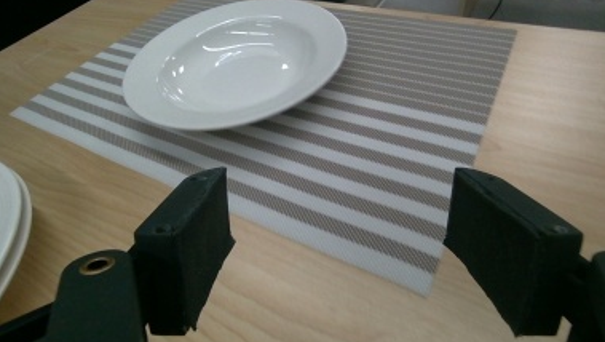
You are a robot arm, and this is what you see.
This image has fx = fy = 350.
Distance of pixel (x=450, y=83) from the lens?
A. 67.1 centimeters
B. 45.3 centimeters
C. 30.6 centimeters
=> C
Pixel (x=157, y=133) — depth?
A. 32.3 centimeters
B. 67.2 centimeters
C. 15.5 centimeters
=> A
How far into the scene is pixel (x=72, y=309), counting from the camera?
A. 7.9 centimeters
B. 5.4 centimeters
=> B
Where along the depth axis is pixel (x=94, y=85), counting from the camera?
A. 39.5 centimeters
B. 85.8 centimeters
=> A
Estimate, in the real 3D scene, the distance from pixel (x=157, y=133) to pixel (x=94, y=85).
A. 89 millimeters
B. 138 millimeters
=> B
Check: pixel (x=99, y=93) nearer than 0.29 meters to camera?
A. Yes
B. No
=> B
